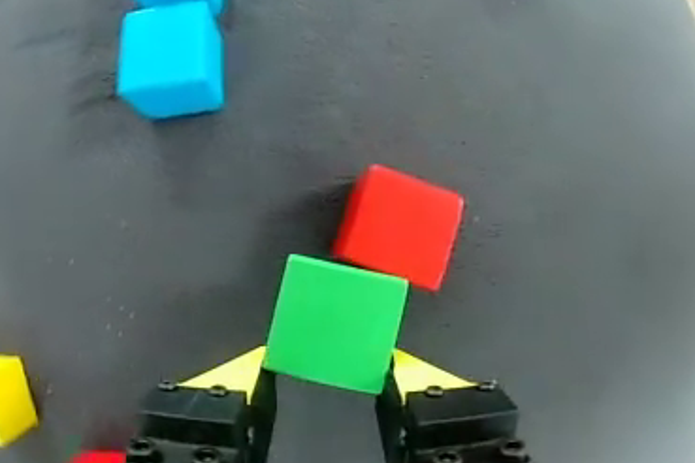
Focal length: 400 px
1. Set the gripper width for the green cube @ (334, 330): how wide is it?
2.9 cm
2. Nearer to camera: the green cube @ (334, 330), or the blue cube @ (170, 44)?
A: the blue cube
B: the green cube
B
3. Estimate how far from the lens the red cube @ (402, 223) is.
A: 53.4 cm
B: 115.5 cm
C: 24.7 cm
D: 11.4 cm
D
